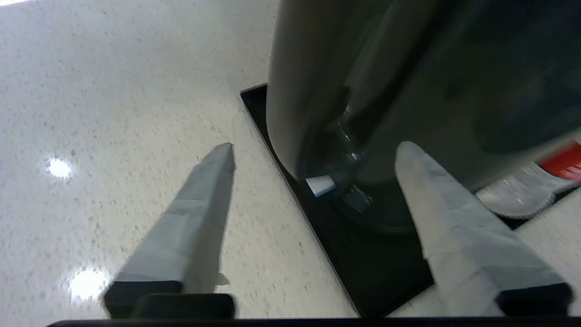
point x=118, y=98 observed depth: 31.2 cm
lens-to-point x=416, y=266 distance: 25.2 cm
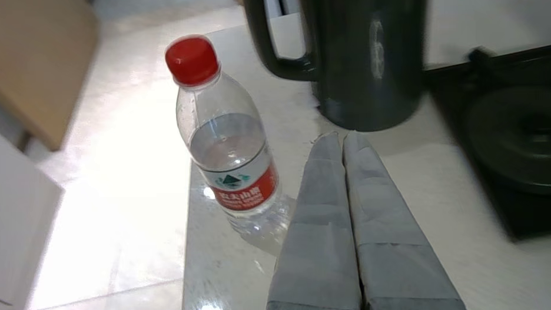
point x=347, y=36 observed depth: 36.8 cm
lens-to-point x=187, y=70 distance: 25.9 cm
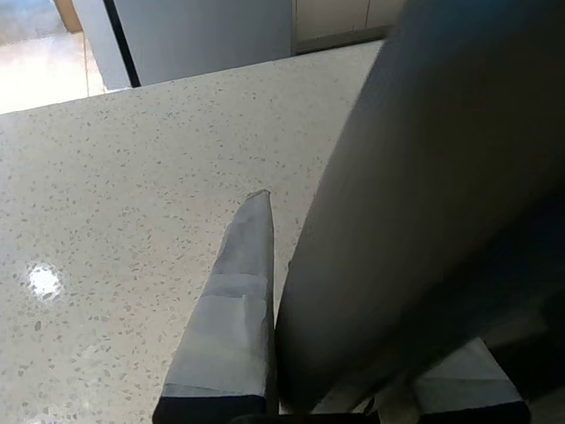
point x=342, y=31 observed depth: 167.3 cm
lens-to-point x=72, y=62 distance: 202.0 cm
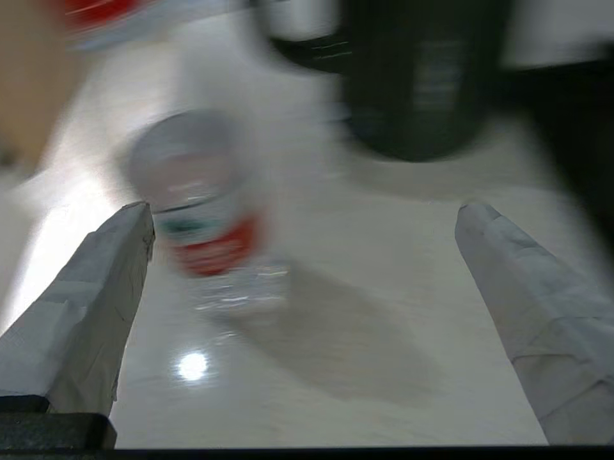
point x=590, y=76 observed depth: 33.6 cm
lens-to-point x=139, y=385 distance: 25.5 cm
